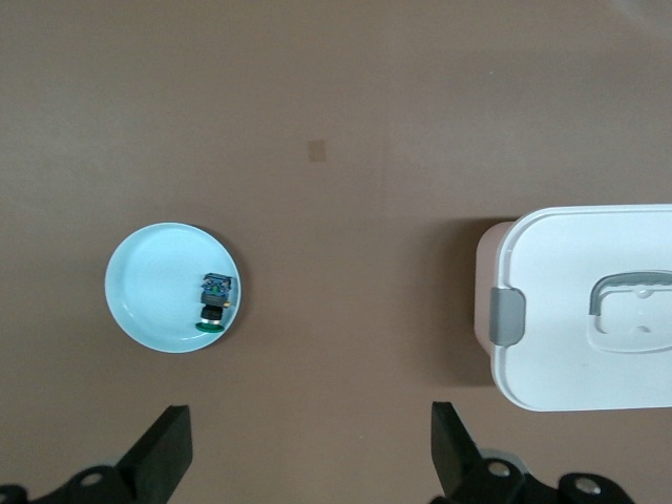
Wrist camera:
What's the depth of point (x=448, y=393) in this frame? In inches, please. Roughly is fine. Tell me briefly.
Point (x=448, y=393) is at a depth of 24 in.
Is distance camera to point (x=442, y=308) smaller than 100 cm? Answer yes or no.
Yes.
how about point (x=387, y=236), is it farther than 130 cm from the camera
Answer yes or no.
No.
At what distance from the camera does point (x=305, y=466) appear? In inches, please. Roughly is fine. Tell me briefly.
The range from the camera to point (x=305, y=466) is 25 in.
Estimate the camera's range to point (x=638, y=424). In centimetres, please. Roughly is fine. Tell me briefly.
The distance between the lens and point (x=638, y=424) is 64 cm.
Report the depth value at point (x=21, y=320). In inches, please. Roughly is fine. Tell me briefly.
The estimated depth of point (x=21, y=320) from the camera is 23 in.
